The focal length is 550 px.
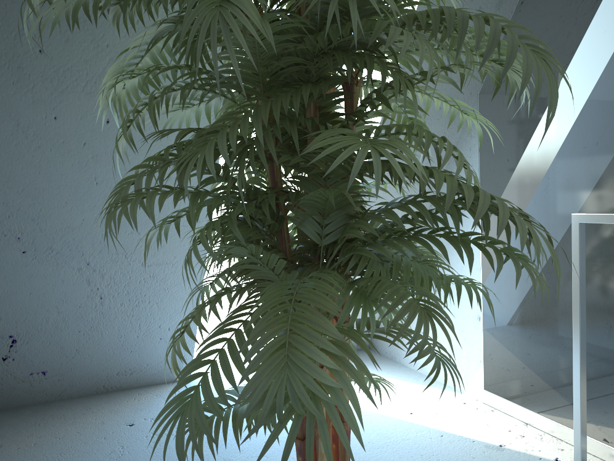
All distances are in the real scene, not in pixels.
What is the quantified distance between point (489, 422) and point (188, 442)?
1.57 m

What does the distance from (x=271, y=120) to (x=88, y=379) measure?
6.79 feet

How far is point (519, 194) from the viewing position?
7.15 feet

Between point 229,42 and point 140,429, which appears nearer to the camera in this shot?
point 229,42

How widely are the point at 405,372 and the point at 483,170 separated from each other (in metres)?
1.17

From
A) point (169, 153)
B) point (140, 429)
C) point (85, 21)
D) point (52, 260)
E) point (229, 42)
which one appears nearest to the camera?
point (229, 42)

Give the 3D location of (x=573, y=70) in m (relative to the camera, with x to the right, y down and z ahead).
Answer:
(0.93, -0.56, 1.92)

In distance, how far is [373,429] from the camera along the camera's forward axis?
221 cm

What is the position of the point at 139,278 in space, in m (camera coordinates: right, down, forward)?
(-0.72, 0.20, 2.36)

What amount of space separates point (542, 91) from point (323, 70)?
1.33 meters

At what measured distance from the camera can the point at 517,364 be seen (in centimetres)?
224

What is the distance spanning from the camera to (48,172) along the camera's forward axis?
1905 millimetres

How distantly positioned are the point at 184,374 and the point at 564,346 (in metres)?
1.58

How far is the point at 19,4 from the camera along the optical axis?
5.09ft

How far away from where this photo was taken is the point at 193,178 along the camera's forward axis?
83.9 inches

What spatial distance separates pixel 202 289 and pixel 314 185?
39 cm

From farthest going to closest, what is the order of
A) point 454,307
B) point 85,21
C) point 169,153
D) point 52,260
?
point 454,307
point 52,260
point 85,21
point 169,153

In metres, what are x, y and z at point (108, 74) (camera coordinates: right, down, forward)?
(-0.45, -0.35, 1.23)

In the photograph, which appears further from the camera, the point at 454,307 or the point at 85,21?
the point at 454,307

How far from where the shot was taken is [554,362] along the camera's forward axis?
6.78 ft

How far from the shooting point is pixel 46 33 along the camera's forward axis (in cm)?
162

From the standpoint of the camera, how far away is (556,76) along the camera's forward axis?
1.98 meters

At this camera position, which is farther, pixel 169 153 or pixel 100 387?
pixel 100 387
